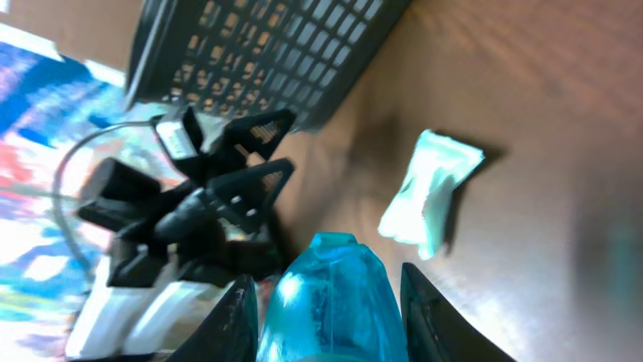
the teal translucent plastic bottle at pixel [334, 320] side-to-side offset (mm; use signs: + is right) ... 4
